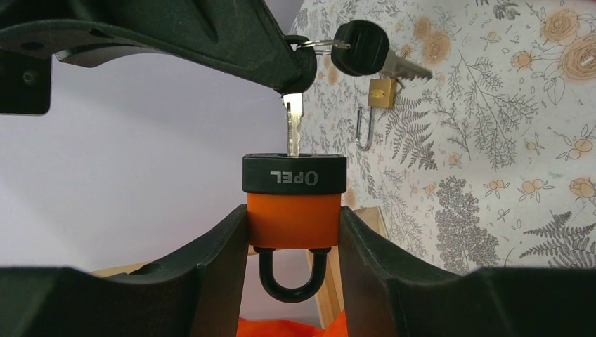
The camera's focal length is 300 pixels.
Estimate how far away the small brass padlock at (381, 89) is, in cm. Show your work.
Real span: about 4.6 cm
Opposite edges: (380, 107), (383, 78)
Apparent span = sqrt((383 - 380)^2 + (107 - 78)^2) = 29 px
Depth = focal length * real span / apparent span = 300 * 4.6 / 29 = 47.6 cm
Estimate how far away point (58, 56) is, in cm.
14.3
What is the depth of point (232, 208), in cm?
72.9
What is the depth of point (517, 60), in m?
0.32
